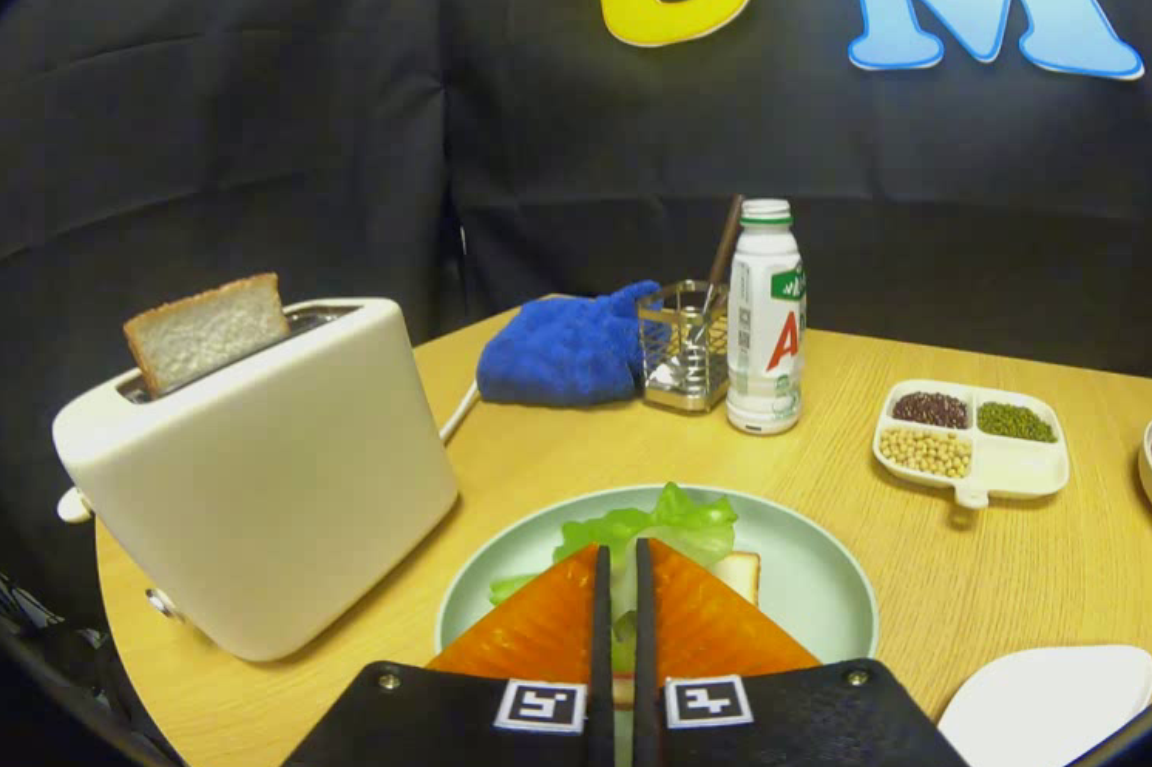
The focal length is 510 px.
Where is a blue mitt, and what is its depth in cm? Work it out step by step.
Location: (570, 348)
Endpoints: (477, 367), (640, 340)
Span in the image = √((640 − 477)² + (367 − 340)²) = 165 px
Physical span ≈ 15.6 cm
Depth = focal length × physical span / span in the image = 510 × 15.6 / 165 = 48.2 cm
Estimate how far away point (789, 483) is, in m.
0.332
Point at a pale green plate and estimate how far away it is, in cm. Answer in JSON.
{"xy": [820, 576], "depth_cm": 22.0}
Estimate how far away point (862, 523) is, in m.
0.279
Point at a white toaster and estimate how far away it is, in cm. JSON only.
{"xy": [274, 499], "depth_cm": 17.7}
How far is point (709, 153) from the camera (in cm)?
62.6
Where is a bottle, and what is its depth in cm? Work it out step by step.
Location: (769, 321)
Endpoints: (728, 316), (805, 316)
Span in the image = 805 − 728 = 77 px
Physical span ≈ 5.9 cm
Depth = focal length × physical span / span in the image = 510 × 5.9 / 77 = 39.1 cm
